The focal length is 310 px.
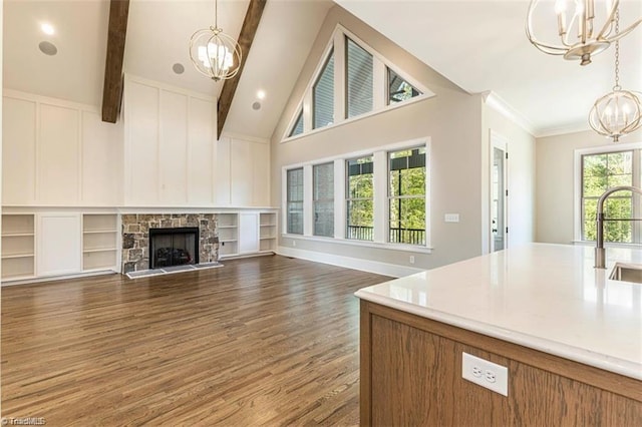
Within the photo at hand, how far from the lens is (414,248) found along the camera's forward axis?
5.34 meters

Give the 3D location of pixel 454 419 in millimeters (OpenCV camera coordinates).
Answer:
(473, 727, 1091)

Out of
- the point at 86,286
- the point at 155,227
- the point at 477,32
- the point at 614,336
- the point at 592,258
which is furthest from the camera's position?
the point at 155,227

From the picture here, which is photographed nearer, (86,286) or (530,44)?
(530,44)

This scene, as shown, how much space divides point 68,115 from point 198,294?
4549mm

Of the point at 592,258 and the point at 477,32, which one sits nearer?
the point at 592,258

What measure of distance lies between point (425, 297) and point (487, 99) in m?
4.33

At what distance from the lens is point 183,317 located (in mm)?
3697

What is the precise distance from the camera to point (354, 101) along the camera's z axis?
6.49 m

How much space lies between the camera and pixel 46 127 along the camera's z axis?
19.0ft

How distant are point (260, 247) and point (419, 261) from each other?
474cm

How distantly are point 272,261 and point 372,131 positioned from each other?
3857 mm

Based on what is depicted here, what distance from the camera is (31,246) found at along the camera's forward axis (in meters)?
5.66

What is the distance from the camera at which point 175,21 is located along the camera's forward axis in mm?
5715

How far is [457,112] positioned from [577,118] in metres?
2.69

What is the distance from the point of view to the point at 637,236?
5398mm

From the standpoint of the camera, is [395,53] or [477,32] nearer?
[477,32]

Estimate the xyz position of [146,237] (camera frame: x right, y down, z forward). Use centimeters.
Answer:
(-366, 50, 651)

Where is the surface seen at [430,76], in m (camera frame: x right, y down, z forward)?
(1.78, -2.22, 5.02)

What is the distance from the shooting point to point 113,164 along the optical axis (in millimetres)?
6477

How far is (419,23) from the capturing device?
2896mm

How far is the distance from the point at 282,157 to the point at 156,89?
10.7ft

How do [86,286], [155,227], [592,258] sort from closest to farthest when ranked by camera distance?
[592,258] < [86,286] < [155,227]
